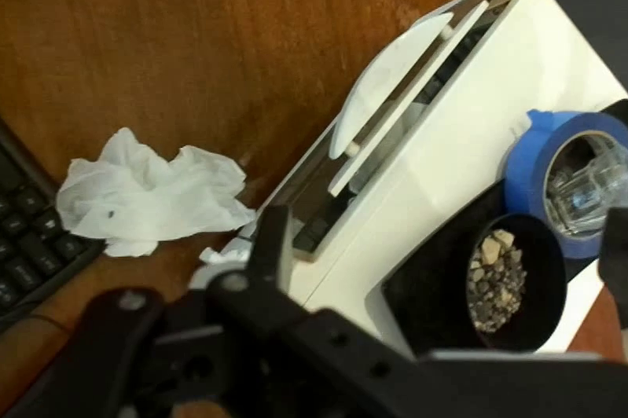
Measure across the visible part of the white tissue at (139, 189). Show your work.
Actual size ≈ 15.2 cm
Edges: (59, 213), (234, 162)
Size in the image = √((234 - 59)² + (213 - 162)²) = 182 px
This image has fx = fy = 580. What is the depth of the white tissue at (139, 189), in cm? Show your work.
Depth = focal length · actual size / size in the image = 580 · 15.2 / 182 = 48.4 cm
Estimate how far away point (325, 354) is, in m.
0.087
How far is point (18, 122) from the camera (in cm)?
48.2
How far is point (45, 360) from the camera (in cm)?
48.9
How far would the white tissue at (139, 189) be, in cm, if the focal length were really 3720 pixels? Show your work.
Depth = focal length · actual size / size in the image = 3720 · 15.2 / 182 = 310.7 cm
